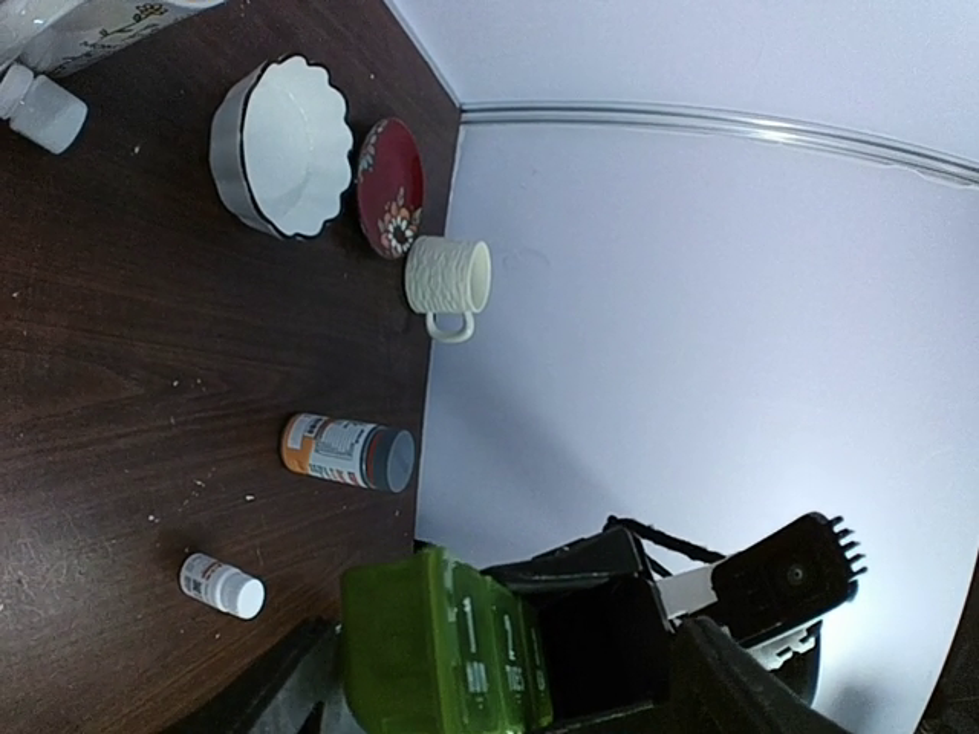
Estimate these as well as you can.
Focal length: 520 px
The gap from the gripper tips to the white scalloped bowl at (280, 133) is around 39.0 cm.
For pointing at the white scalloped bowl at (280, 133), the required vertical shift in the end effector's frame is up.
